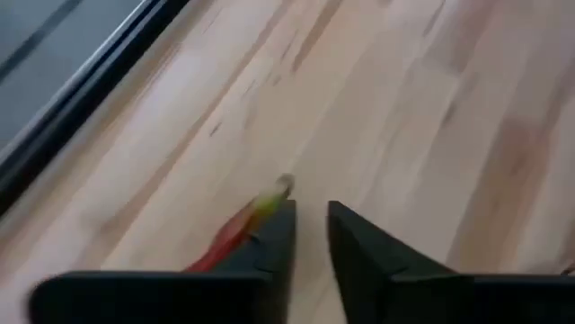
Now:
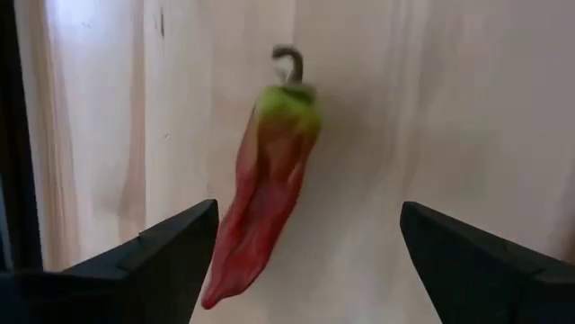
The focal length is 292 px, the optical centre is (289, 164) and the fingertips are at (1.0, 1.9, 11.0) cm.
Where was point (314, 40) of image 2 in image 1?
[309, 169]
